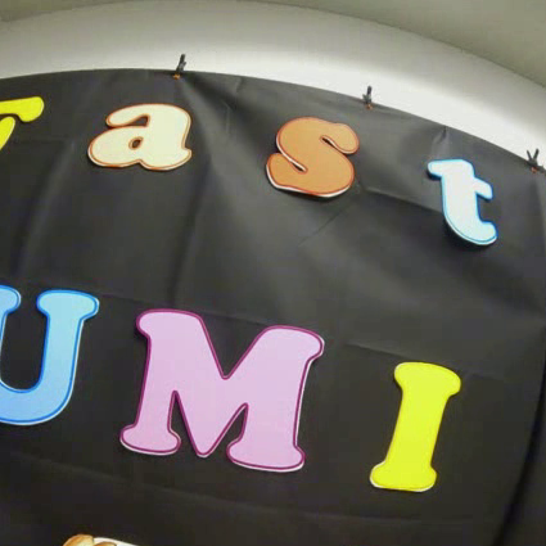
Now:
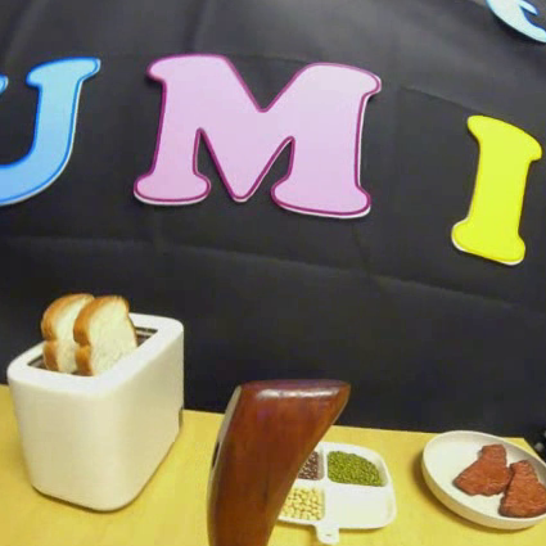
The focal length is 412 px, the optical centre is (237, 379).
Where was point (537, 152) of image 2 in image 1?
[456, 385]
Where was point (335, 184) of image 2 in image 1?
[278, 444]
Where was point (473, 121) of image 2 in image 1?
[400, 369]
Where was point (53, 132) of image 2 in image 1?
[57, 370]
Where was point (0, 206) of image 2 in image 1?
[12, 424]
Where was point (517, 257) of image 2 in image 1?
[427, 485]
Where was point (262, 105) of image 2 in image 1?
[225, 372]
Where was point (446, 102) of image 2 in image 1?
[379, 352]
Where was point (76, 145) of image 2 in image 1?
[76, 386]
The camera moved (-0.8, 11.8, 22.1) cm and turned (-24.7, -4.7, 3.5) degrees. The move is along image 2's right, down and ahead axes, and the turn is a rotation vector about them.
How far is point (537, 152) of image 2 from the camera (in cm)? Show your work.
In image 1: (456, 385)
Lens distortion: too large to triangulate
Depth by eye ≈ 48.5 cm
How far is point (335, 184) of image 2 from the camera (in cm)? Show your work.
In image 1: (278, 444)
Lens distortion: too large to triangulate
Depth by eye ≈ 54.2 cm
